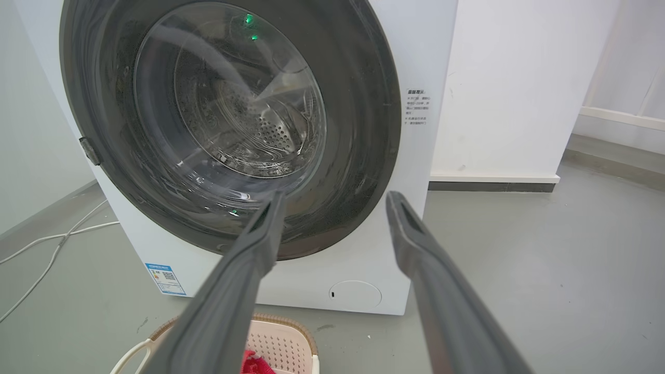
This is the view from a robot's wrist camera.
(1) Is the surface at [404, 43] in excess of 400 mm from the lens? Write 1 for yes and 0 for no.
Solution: 0
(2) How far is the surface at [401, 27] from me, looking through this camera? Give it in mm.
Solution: 281 mm
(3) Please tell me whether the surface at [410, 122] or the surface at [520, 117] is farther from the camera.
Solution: the surface at [520, 117]
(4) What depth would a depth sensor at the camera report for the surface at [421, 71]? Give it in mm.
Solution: 298 mm
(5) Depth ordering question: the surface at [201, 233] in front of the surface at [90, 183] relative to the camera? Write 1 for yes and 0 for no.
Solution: 1
